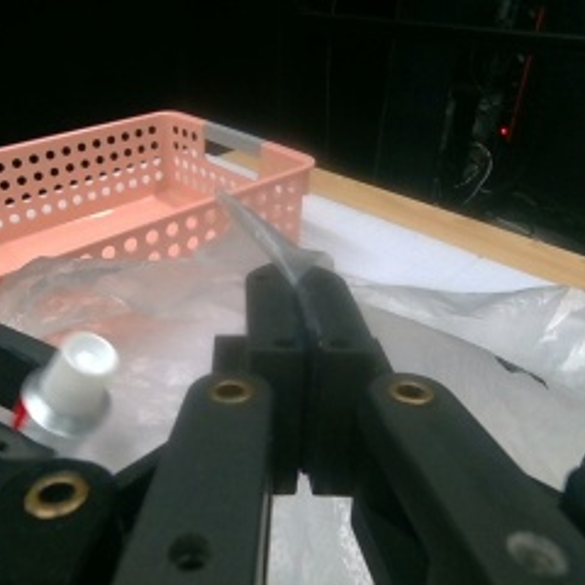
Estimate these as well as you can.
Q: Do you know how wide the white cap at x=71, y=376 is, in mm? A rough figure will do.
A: 26 millimeters
